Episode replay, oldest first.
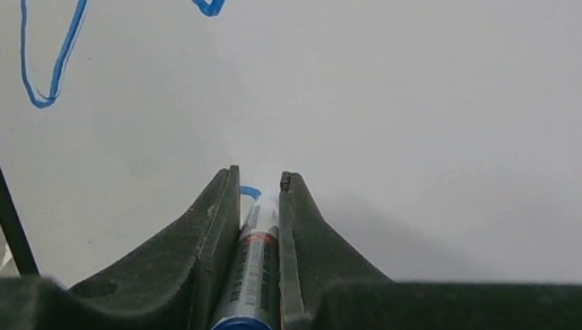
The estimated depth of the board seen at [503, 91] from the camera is 21 cm.
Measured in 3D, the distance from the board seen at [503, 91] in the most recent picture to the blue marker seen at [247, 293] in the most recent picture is 15 cm.
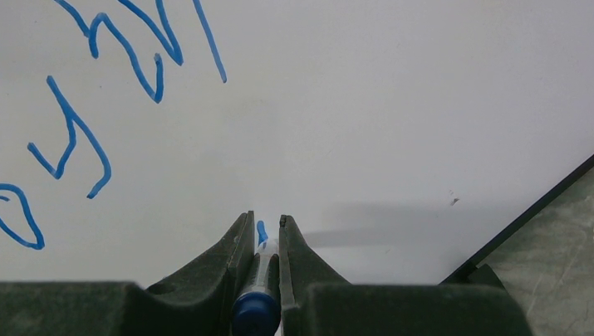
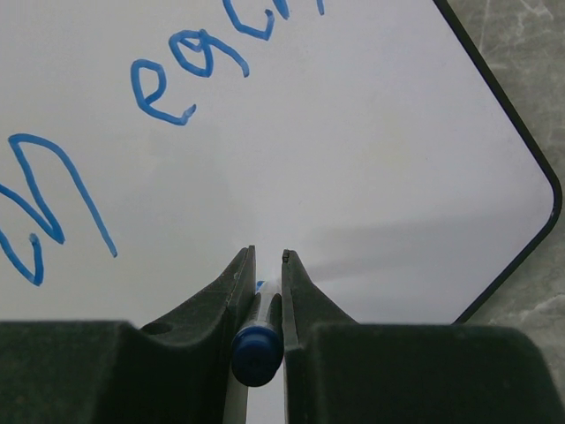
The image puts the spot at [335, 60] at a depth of 19 cm.
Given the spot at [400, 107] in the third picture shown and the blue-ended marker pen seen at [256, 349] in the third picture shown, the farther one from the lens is the spot at [400, 107] in the third picture shown.
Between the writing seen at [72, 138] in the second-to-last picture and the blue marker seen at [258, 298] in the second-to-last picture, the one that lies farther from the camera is the writing.
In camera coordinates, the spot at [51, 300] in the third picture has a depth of 17 cm.
